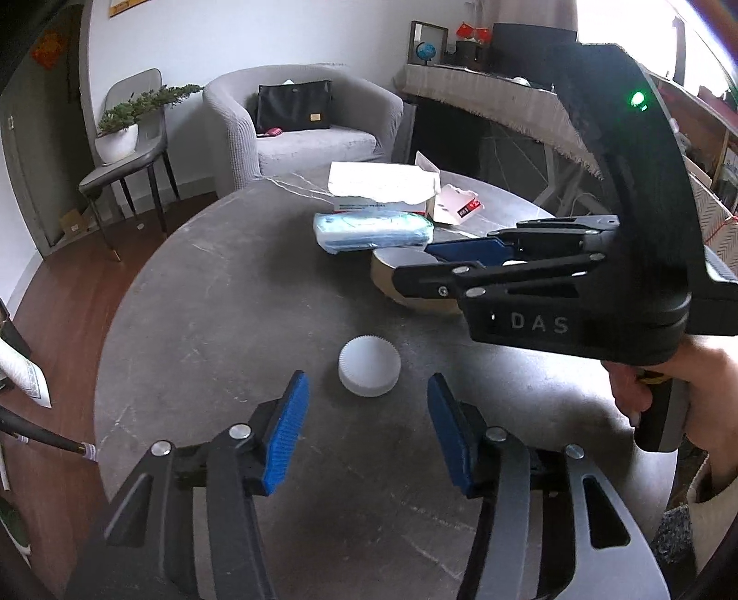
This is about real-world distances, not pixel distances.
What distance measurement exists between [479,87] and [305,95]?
0.70 meters

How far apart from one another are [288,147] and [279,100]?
13.85 inches

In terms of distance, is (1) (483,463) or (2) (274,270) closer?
(1) (483,463)

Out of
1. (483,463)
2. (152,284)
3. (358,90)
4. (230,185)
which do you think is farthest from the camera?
(358,90)

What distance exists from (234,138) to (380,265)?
2.473 ft

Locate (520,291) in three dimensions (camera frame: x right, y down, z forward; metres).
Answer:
(0.053, -0.005, 0.087)

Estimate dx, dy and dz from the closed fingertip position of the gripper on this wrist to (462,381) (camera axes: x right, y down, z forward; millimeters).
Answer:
(51, 5, 9)

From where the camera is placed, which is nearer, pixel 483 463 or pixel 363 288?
pixel 483 463

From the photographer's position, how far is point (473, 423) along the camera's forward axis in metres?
0.08

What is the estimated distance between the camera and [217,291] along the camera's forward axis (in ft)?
0.55

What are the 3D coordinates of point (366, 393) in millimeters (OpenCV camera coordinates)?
(0, 41, 129)

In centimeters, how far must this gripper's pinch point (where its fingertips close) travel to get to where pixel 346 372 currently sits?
1.0

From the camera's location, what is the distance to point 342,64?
3.510 feet

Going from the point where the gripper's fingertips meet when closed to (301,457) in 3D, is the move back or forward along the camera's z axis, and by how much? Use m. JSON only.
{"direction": "back", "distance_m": 0.022}

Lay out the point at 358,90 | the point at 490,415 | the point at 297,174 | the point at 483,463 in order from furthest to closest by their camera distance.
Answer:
the point at 358,90 > the point at 297,174 > the point at 490,415 > the point at 483,463

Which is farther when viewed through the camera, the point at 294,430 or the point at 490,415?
the point at 490,415

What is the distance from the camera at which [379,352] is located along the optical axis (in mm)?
138

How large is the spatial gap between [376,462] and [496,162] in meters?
1.66

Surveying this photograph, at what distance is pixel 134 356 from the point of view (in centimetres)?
12.8

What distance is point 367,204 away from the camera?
0.17 m

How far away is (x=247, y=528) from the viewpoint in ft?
0.13

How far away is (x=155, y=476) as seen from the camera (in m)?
0.05

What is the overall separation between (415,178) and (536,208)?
0.747 feet

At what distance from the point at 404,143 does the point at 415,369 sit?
4.874 ft

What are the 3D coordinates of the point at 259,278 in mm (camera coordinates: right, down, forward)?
(-71, -19, 179)

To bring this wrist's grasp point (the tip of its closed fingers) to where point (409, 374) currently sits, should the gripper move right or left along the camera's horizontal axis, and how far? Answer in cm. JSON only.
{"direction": "right", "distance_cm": 2.2}

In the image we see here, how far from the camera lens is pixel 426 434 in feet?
0.39
